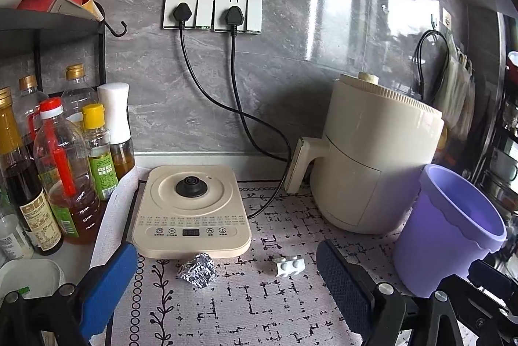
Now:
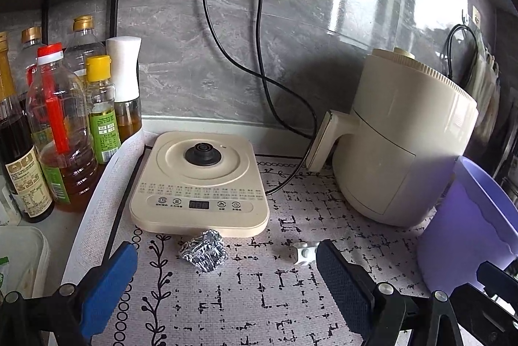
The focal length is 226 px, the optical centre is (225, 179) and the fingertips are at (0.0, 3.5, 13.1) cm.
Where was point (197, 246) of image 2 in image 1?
[192, 267]
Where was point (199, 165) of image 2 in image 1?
[189, 197]
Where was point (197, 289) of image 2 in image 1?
[194, 302]
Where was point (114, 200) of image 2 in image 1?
[117, 232]
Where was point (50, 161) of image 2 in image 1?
[58, 202]
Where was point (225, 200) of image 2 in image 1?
[212, 227]
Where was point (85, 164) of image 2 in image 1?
[90, 203]
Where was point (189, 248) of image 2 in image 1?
[186, 269]
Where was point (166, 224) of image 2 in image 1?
[165, 251]
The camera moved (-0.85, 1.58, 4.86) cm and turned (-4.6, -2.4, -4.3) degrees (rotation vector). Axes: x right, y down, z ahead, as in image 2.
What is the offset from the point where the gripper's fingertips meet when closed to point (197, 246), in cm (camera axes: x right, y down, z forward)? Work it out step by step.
Match in image 1: (192, 267)
Lens distortion: small
Without the rotation = (192, 267) rotated by (4.6, 2.4, 4.3) degrees = (197, 244)
Disparity in y = 244 - 246 = -2 px, too small to triangulate
Depth by eye ≈ 20.8 cm
Right of the camera = (x - centre x) · depth / focal length = (197 - 225) · 20.8 / 226 = -2.6 cm
Down from the camera = (y - centre y) · depth / focal length = (246 - 179) · 20.8 / 226 = 6.2 cm
From the fingertips = (right, down, depth) - fingertips = (-2.6, 6.2, 20.8) - (0.0, 3.5, 13.1) = (-2.6, 2.7, 7.7) cm
Between the fingers? no
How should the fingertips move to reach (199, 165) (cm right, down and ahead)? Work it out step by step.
Match in image 1: (189, 197)
Lens distortion: small
Without the rotation = (189, 197) rotated by (4.6, 2.4, 4.3) degrees = (198, 176)
Disparity in y = 176 - 165 = 11 px
Pixels from centre = 176 - 179 = -3 px
Depth = (focal length · move down - pixels from centre · move ahead) / disparity = (226 · 1.58 - (-3) · 4.86) / 11 = (357.08 - (-14.58)) / 11 = 371.66 / 11 = 33.8 cm
Right of the camera = (x - centre x) · depth / focal length = (199 - 225) · 33.8 / 226 = -3.9 cm
Down from the camera = (y - centre y) · depth / focal length = (165 - 179) · 33.8 / 226 = -2.1 cm
From the fingertips = (right, down, depth) - fingertips = (-3.9, -2.1, 33.8) - (0.0, 3.5, 13.1) = (-3.9, -5.6, 20.7) cm
Between the fingers? no
